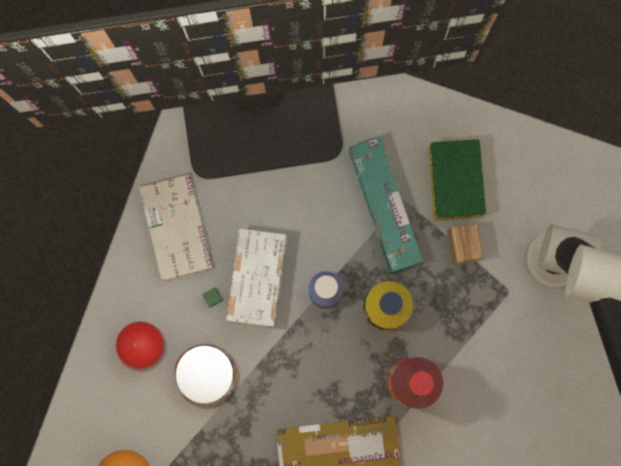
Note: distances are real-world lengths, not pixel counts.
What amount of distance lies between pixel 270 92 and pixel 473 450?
0.570 meters

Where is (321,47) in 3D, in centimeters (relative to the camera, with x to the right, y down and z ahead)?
(1.3, -21.8, 128.6)

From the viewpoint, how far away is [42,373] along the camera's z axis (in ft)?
7.211

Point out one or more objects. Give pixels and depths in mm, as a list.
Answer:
- block (465, 244): 1519 mm

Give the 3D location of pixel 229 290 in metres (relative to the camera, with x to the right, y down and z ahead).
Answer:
(-0.115, 0.082, 1.560)

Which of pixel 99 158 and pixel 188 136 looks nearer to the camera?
pixel 188 136

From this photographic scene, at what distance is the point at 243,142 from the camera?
62.01 inches

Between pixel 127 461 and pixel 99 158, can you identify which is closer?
pixel 127 461

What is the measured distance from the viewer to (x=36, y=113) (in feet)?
4.535

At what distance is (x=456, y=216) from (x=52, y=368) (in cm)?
102.0

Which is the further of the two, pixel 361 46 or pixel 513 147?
pixel 513 147

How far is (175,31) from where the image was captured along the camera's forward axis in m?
1.147

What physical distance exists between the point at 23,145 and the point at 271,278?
96.5 cm

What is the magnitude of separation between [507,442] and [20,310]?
1107 mm

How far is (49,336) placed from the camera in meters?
2.206

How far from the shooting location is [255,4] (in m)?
1.103

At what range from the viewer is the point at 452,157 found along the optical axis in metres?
1.542

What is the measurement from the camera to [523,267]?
1.561 meters
